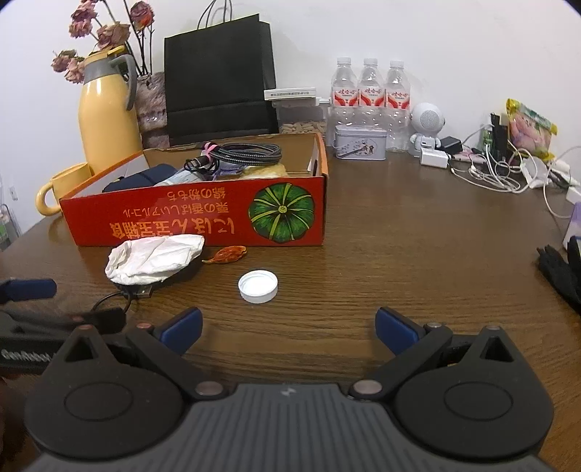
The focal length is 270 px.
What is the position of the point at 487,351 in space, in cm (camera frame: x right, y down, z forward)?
(6.8, 3.8, 7.0)

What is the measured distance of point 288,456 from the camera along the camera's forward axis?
0.036 metres

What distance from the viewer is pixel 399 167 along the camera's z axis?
476 mm

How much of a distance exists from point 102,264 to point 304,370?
0.809 ft

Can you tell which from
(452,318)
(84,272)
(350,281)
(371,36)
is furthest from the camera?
(371,36)

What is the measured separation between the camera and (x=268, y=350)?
16.3cm

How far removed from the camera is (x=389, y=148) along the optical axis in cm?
58.3

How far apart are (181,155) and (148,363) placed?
1.464ft

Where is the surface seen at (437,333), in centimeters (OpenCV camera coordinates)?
(5.1, 3.2, 8.0)

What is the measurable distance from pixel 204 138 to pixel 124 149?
188 millimetres

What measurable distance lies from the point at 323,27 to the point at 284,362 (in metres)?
0.680

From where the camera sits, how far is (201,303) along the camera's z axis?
7.92 inches

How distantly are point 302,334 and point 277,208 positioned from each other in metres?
0.114

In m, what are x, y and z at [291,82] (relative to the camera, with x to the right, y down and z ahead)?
(0.005, -0.390, 0.581)

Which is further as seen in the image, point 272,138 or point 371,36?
point 371,36

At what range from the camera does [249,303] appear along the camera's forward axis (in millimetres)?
200

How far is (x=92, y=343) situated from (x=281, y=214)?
19.3 centimetres

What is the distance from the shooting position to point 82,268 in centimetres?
24.6

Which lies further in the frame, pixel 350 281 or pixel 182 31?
pixel 182 31

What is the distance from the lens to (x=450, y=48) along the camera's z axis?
45.2 centimetres

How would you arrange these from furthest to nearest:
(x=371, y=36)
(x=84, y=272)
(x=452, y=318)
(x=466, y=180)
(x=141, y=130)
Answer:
(x=141, y=130) > (x=371, y=36) > (x=466, y=180) > (x=84, y=272) > (x=452, y=318)

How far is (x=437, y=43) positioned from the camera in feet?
1.491
